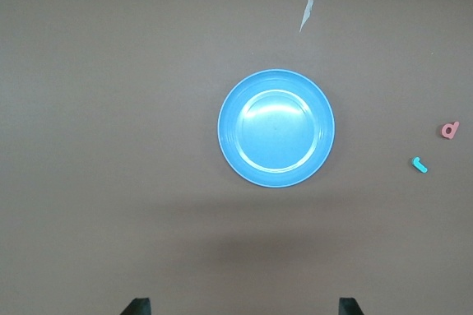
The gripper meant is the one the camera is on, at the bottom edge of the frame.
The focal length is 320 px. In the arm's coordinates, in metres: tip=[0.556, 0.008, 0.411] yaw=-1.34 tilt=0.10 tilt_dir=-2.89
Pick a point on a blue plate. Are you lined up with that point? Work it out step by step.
Blue plate: pixel (276, 121)
Where the gripper would land: (259, 177)
Error right in the image ≈ 0.032 m
Error up in the image ≈ 0.096 m
Image right, in the arm's axes = (cos(yaw), sin(yaw)) = (cos(-1.34), sin(-1.34)) = (0.229, -0.973)
Image up, in the arm's axes = (-sin(yaw), cos(yaw)) = (0.973, 0.229)
Move = error right × image right + error up × image up = 0.032 × (0.229, -0.973) + 0.096 × (0.973, 0.229) = (0.101, -0.009) m
New position = tip + move = (0.556, 0.008) + (0.101, -0.009) = (0.657, -0.001) m
Length of the move = √(0.101² + (-0.009)²) = 0.101 m
Lined up (within 0.02 m)? 0.101 ≥ 0.02, so no
